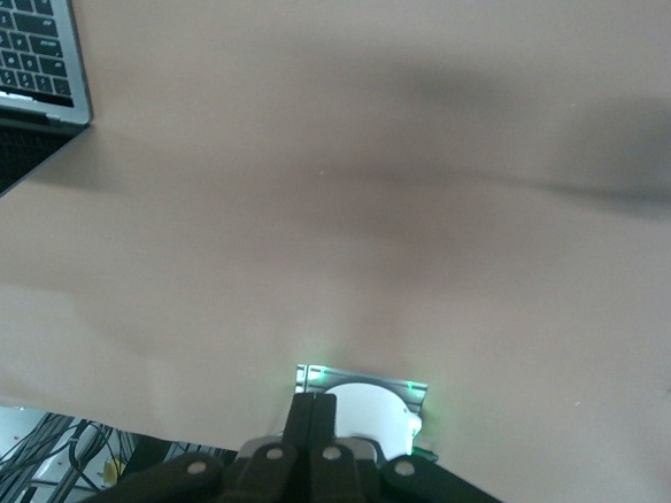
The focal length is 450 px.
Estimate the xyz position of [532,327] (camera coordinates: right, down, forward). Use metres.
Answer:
(0.256, 0.099, 0.568)

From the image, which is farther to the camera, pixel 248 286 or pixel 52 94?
pixel 248 286

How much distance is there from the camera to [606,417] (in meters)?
0.643

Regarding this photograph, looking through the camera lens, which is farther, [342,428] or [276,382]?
[276,382]

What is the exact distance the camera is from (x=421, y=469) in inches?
4.19

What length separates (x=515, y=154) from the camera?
448mm

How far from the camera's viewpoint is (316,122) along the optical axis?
456 mm

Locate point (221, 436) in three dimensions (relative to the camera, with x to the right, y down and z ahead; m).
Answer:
(-0.206, 0.335, 0.797)

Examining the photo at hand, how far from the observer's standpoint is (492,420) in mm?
679

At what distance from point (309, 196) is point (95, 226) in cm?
28.3

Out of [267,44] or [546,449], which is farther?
[546,449]

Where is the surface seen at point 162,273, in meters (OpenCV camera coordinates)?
(-0.231, 0.030, 0.597)

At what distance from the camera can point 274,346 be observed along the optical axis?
25.52 inches

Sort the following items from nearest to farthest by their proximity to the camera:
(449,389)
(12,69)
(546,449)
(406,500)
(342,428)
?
1. (406,500)
2. (12,69)
3. (342,428)
4. (449,389)
5. (546,449)

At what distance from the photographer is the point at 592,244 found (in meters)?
0.491

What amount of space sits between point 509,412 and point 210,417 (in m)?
0.494

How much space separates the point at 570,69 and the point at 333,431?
0.407 m

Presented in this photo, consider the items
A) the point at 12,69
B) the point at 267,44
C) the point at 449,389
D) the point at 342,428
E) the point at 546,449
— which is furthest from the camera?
the point at 546,449

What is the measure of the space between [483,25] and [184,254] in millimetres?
424

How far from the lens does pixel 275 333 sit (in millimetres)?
633

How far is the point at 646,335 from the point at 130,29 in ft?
2.251

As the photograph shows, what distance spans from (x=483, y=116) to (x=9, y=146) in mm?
466

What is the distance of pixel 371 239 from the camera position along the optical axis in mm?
525
